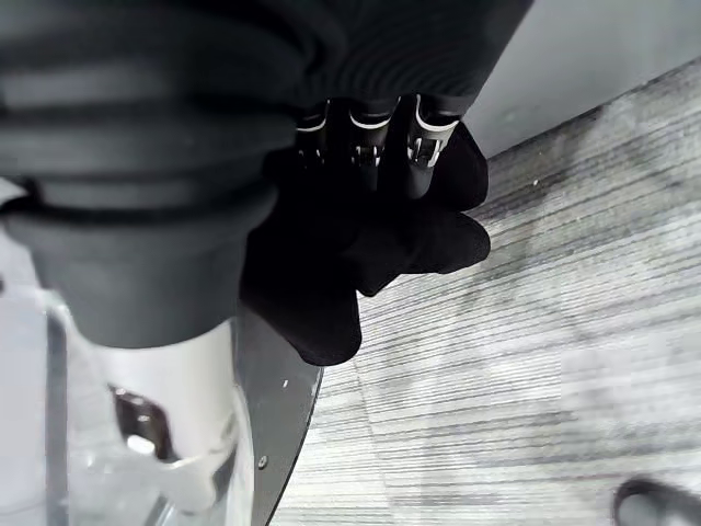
**Question:** Give me the range from the camera to the point at x=251, y=202. In millimeters, please. Just the number.
**Answer:** 63

**Question:** Which has the larger distance to the camera, the point at x=243, y=377 or the point at x=101, y=378?
**Answer:** point at x=243, y=377

**Question:** Please report the distance between the lens and the point at x=152, y=489. In millimeters, please. Just the number.
**Answer:** 68

**Question:** How far away does the point at x=112, y=447 sit from the point where this was shot? In millimeters, please. Just the number.
**Answer:** 63

**Question:** Are the camera and the point at x=103, y=468 separated by more than 30 mm? Reply YES or NO.
**Answer:** YES

**Question:** Depth of the point at x=83, y=491 from the viewer? In millimeters, please. Just the number.
**Answer:** 63

